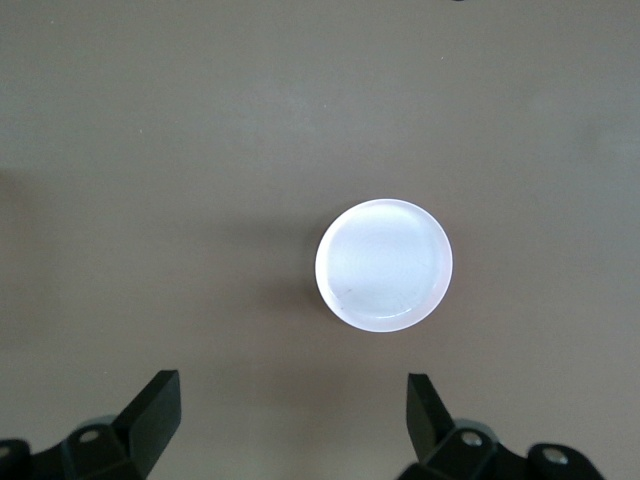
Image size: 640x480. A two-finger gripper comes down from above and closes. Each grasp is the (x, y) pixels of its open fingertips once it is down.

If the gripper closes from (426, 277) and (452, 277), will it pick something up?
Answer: Yes

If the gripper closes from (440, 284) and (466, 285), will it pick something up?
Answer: No

